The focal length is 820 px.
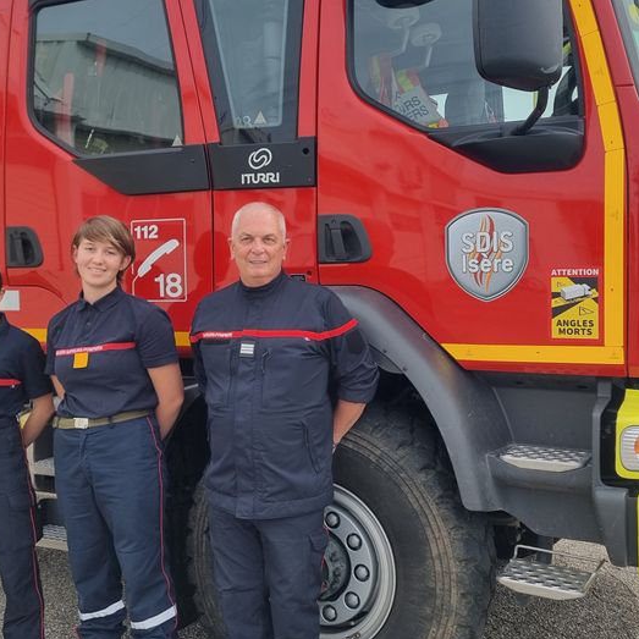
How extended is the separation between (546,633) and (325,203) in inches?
78.6

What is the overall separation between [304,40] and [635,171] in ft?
3.91

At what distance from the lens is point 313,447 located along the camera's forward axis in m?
2.49

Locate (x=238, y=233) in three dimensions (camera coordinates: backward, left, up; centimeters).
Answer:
(-252, 25, 26)

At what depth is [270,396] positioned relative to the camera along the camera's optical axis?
2.46 m

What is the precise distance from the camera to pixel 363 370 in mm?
2540

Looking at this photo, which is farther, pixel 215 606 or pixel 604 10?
pixel 215 606

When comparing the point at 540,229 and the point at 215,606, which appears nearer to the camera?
the point at 540,229

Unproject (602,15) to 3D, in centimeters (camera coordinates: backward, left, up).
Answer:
(-243, -85, 91)

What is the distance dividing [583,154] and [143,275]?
1.64 metres

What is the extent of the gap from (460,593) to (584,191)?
1306 mm

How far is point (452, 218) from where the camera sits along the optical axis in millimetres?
2582

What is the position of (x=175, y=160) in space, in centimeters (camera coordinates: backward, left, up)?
(-300, 53, 58)

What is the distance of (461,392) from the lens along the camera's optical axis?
259 centimetres

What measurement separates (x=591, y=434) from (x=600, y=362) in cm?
23

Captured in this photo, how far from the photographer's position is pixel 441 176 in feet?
8.49

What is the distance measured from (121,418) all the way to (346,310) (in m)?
0.84

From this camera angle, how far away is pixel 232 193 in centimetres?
292

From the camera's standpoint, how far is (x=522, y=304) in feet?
8.27

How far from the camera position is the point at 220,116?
294cm

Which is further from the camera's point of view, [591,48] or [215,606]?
[215,606]
